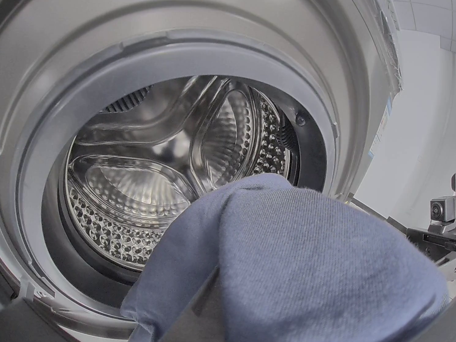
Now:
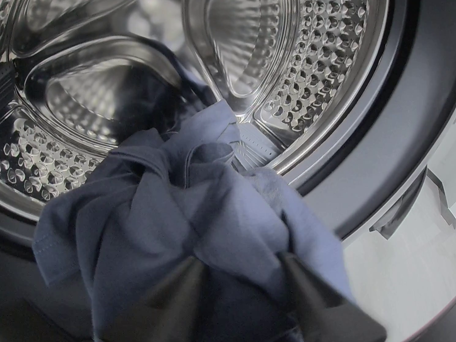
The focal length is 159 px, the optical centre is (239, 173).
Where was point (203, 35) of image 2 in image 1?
[199, 156]
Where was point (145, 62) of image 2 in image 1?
[161, 172]
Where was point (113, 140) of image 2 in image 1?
[131, 211]
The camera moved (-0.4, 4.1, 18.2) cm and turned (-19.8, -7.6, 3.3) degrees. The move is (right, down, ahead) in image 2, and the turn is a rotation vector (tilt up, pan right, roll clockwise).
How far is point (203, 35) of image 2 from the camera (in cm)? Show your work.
Same point in image 1: (199, 156)
Lens distortion: too large to triangulate
Estimated depth ≈ 19.1 cm
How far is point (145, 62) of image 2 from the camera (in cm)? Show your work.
Same point in image 1: (161, 172)
Lens distortion: too large to triangulate
Estimated depth ≈ 18.6 cm
